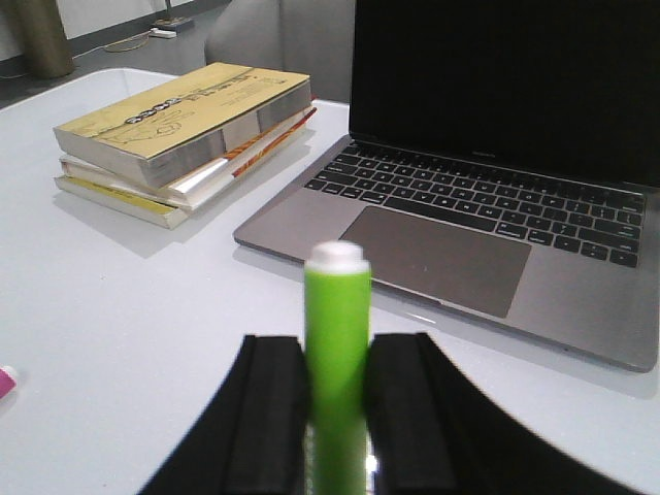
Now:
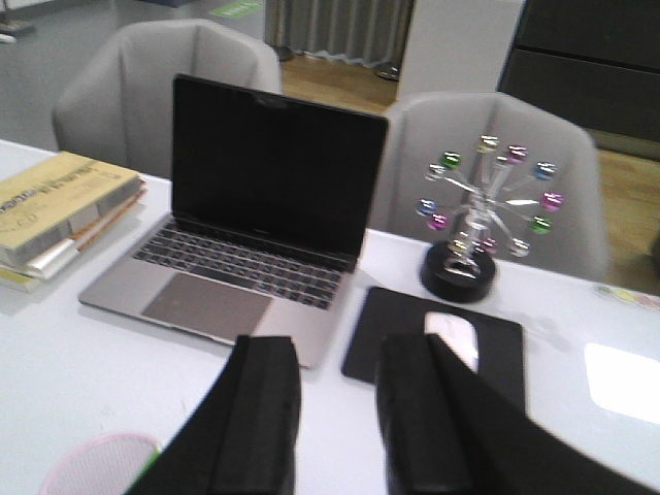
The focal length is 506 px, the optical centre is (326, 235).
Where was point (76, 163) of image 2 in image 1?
[230, 72]
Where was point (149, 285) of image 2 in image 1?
[329, 221]
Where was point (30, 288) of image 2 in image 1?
[172, 222]
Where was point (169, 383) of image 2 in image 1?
hidden
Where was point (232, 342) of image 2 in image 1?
[475, 312]
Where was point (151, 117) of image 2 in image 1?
[313, 48]
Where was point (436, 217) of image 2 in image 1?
out of view
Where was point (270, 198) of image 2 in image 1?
[507, 96]
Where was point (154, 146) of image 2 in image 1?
[315, 86]
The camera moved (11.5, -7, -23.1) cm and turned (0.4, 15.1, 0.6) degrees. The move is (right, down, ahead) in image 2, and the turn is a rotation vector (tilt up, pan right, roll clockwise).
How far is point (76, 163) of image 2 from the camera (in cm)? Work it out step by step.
Match in image 1: (230, 72)
Lens distortion: small
Corrected for the turn = (230, 72) rotated by (-0.4, -15.1, -0.6) degrees = (79, 63)
Shift in y = 63 − 163 = -100 px
Pixels from centre = 63 − 235 = -172 px
Depth = (focal length × move down − pixels from centre × move ahead) ÷ shift = (506 × (-7) − (-172) × (-23.1)) ÷ (-100) = (-3542 − 3973.2) ÷ (-100) = -7515.2 ÷ (-100) = 75.2 cm
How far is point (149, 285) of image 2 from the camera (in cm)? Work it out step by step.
Match in image 1: (329, 221)
Lens distortion: small
Corrected for the turn = (329, 221) rotated by (-0.4, -15.1, -0.6) degrees = (193, 225)
Shift in y = 225 − 285 = -60 px
Pixels from centre = 225 − 235 = -10 px
Depth = (focal length × move down − pixels from centre × move ahead) ÷ shift = (506 × (-7) − (-10) × (-23.1)) ÷ (-60) = (-3542 − 231) ÷ (-60) = -3773 ÷ (-60) = 62.9 cm
